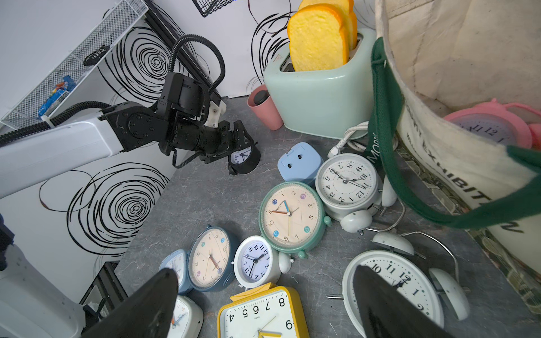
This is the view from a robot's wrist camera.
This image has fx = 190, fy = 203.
The pink alarm clock — how much sideways and how much up or down to line up?
=> Right: 31.5 cm, then up: 2.5 cm.
For alignment with the canvas bag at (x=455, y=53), what lateral step should the arm take?
=> Right: 29.5 cm.
For the gripper to line up with the canvas bag, what vertical move in the tool frame is needed?
=> Up: 10.6 cm.
Along the approach direction, how far is the pink alarm clock past the fingertips?
=> 20.8 cm.
How far ahead of the fingertips, along the gripper's axis, is the canvas bag?
=> 27.7 cm.
